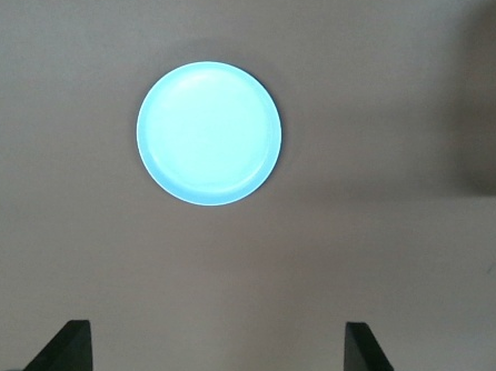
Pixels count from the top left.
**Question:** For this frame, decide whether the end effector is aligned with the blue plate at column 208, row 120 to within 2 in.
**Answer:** No.

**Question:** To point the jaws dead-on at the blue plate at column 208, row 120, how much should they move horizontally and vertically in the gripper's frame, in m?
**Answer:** The sideways and vertical offset from the gripper's axis to the blue plate at column 208, row 120 is 0.038 m left and 0.109 m up.

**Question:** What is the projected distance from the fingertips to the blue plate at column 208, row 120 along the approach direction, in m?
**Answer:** To be level with the blue plate at column 208, row 120, the gripper must still advance 0.409 m.

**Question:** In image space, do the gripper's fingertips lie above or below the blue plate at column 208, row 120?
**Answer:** In the picture, the gripper's fingertips are below the blue plate at column 208, row 120.

